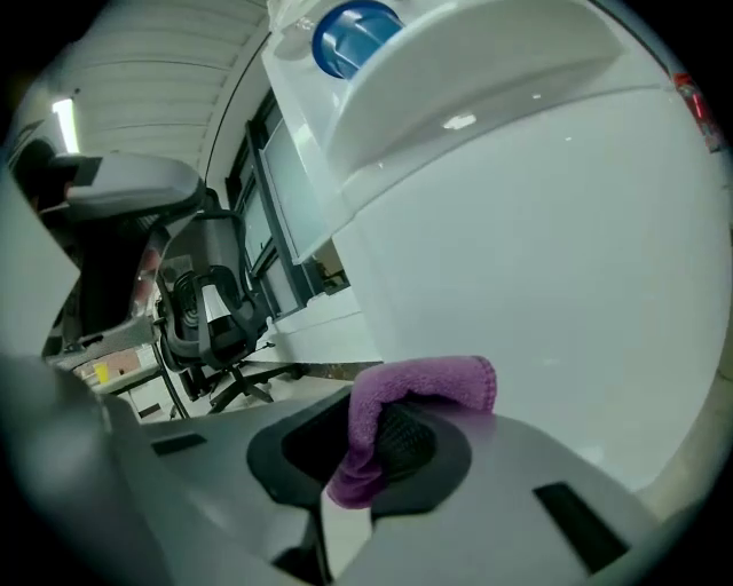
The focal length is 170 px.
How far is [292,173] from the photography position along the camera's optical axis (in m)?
1.069

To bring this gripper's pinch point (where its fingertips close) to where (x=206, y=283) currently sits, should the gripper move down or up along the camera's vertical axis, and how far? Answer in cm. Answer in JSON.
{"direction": "up", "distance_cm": 11.8}

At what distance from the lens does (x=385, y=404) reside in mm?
81

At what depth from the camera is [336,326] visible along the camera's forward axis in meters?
0.667

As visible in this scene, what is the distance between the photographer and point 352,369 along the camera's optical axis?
69.2cm

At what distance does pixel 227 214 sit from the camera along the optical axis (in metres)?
0.667

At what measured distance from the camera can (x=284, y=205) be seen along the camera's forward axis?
1215 mm

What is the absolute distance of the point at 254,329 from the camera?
0.712m

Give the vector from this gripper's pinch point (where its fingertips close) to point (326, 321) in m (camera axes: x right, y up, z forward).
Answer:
(-0.154, -0.038, 0.581)

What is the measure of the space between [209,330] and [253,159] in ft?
5.206

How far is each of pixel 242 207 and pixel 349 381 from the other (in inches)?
86.27

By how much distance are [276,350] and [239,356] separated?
522 mm

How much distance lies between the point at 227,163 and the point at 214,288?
2.252 metres

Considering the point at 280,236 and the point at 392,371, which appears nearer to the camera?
the point at 392,371

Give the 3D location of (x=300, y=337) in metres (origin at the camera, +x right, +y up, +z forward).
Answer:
(-0.344, -0.200, 0.859)

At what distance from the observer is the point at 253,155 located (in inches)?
45.40

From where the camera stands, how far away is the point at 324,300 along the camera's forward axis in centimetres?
66.2

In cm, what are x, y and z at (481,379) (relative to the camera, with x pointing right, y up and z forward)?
(5.3, -3.8, 6.8)

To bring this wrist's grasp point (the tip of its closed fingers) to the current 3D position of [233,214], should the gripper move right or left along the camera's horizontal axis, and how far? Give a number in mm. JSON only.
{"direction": "left", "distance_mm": 662}

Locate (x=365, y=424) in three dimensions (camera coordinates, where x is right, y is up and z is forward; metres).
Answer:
(0.000, -0.066, 0.080)

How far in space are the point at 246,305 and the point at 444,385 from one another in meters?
0.943

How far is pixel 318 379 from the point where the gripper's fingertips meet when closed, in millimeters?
881

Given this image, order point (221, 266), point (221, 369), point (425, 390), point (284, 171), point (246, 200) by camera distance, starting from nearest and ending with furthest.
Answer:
point (425, 390)
point (221, 369)
point (221, 266)
point (284, 171)
point (246, 200)

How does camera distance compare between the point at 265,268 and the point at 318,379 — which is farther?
the point at 265,268

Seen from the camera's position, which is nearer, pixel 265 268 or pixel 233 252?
pixel 233 252

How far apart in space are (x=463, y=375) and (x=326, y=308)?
629 mm

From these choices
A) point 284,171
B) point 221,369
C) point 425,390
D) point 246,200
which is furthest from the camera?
point 246,200
